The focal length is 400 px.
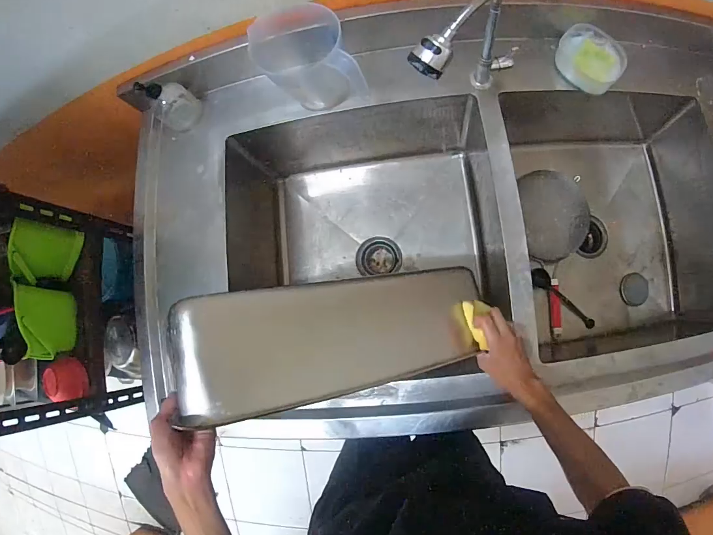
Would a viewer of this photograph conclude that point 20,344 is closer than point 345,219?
Yes

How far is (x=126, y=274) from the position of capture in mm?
741

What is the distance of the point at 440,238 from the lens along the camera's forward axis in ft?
3.13

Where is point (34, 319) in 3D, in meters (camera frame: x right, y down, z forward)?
(-0.582, 0.087, 0.543)

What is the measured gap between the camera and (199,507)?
33.3 centimetres

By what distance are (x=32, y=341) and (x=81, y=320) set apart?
5.24 inches

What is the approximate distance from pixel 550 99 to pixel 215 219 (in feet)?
2.81

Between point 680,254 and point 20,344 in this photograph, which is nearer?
point 20,344

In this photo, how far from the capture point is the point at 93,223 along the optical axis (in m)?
0.70

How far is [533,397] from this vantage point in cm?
50.9

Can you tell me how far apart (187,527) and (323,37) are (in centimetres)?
77.7

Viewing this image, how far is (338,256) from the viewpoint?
3.319ft

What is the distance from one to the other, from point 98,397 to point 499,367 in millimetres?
734

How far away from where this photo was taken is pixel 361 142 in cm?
90.7

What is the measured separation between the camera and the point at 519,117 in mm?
891

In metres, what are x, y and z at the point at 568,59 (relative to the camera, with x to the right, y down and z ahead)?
(0.407, -0.407, 0.618)

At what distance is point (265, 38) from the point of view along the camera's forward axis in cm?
63.9

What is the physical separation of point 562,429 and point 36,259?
3.088ft

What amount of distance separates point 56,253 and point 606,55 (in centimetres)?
115.6

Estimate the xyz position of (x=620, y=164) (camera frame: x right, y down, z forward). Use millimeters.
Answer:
(700, -282, 874)
